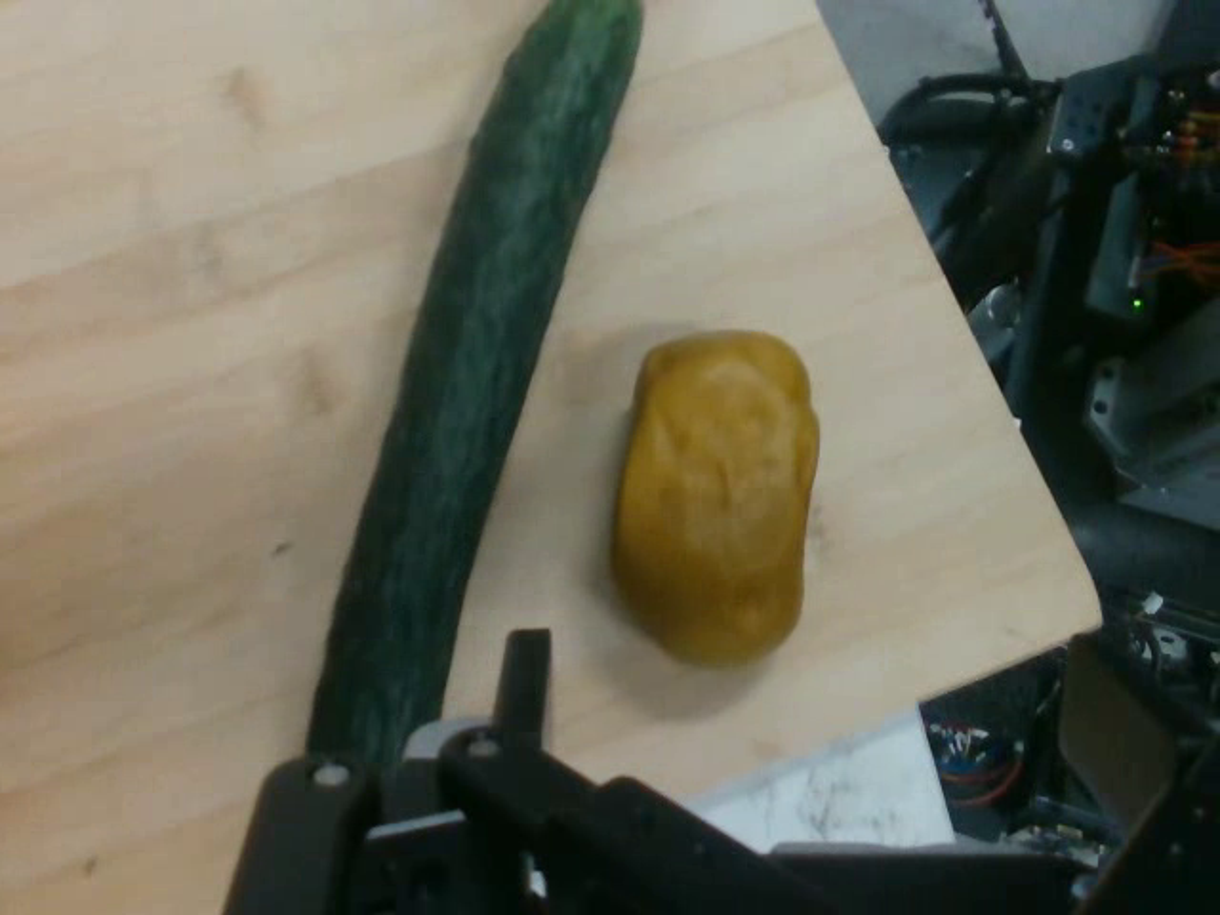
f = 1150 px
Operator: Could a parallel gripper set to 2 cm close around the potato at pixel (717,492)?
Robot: No
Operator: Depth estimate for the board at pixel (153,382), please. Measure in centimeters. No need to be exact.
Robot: 35
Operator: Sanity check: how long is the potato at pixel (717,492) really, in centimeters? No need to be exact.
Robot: 9
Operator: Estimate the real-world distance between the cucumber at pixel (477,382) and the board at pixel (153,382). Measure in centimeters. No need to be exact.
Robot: 10
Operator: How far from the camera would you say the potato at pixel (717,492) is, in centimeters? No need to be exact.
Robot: 30
